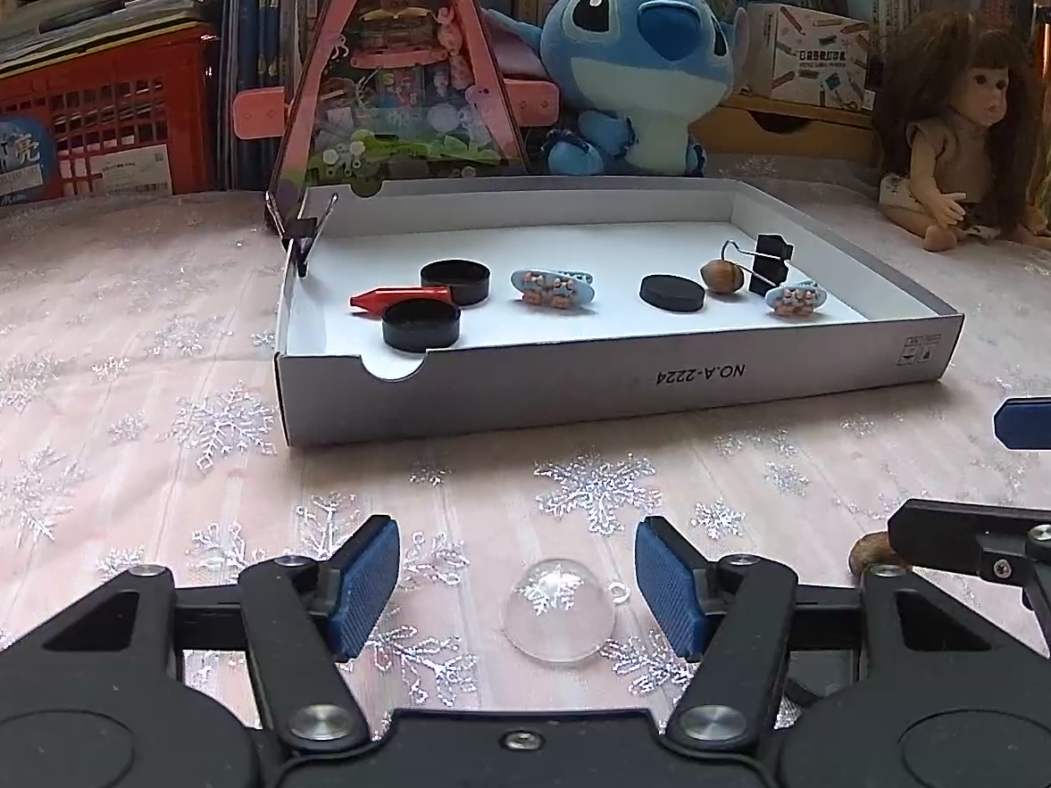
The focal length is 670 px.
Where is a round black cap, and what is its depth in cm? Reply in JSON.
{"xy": [662, 291], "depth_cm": 32.6}
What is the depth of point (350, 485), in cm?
20.3
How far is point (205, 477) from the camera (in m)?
0.198
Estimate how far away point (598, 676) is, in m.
0.149
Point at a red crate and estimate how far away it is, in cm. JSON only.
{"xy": [121, 118], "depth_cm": 42.4}
